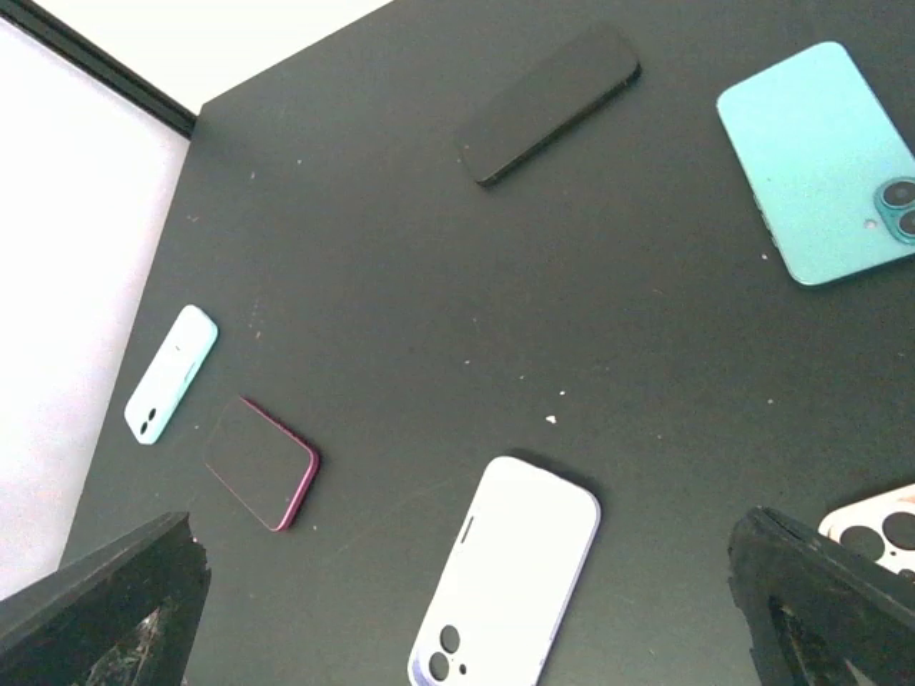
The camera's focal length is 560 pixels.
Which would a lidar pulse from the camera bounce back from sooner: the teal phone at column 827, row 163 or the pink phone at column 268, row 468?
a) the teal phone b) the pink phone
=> a
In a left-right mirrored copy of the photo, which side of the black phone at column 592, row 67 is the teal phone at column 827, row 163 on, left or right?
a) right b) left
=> b
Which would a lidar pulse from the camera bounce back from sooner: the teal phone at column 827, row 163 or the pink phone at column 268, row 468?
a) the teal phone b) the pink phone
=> a
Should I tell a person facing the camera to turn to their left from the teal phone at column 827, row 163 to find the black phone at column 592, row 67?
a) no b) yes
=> a
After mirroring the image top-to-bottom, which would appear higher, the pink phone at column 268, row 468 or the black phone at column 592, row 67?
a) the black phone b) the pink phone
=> b
